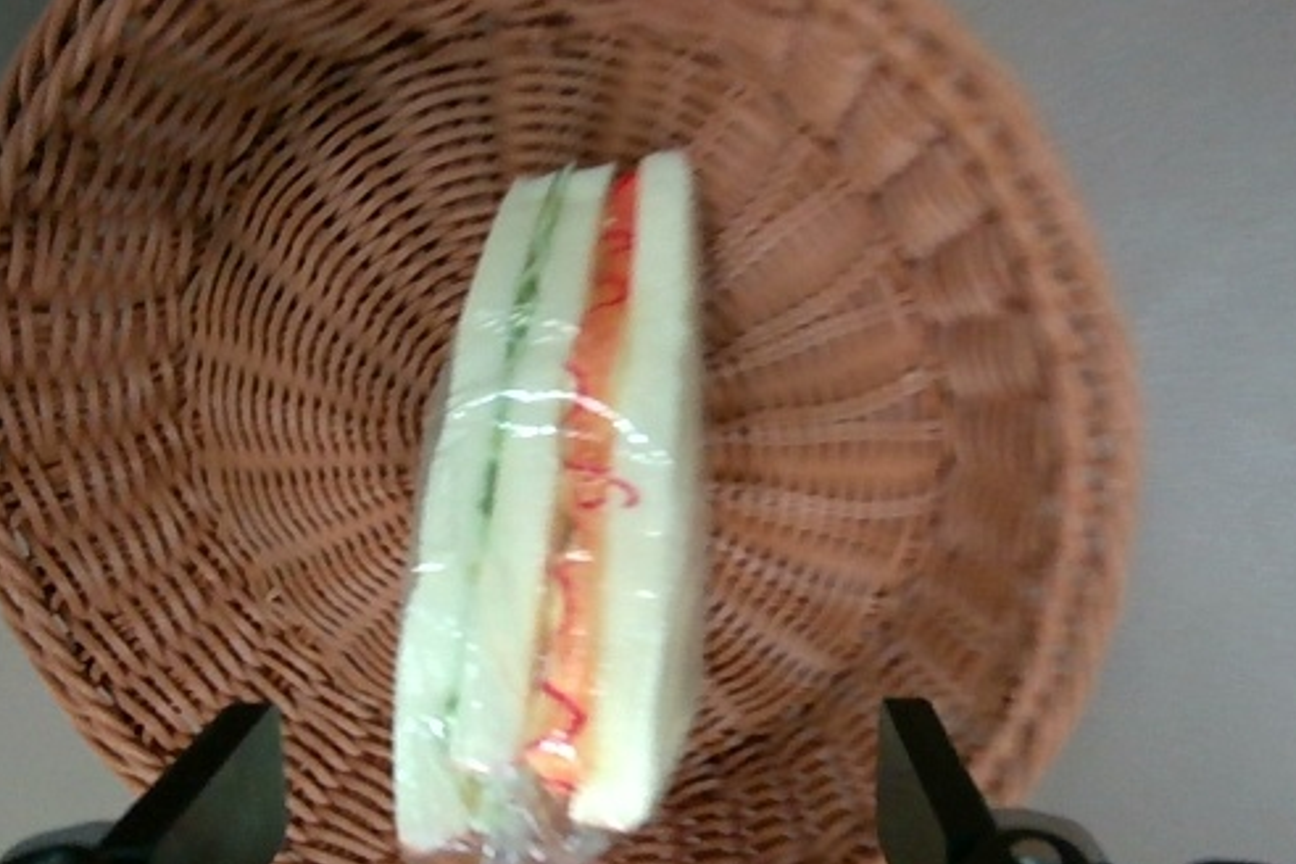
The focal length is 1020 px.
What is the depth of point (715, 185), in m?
0.254
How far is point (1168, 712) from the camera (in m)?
0.294
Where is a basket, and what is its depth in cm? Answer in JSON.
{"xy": [915, 272], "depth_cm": 25.2}
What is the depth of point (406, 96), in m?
0.261
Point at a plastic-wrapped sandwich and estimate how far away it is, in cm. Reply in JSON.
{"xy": [559, 509], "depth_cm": 19.3}
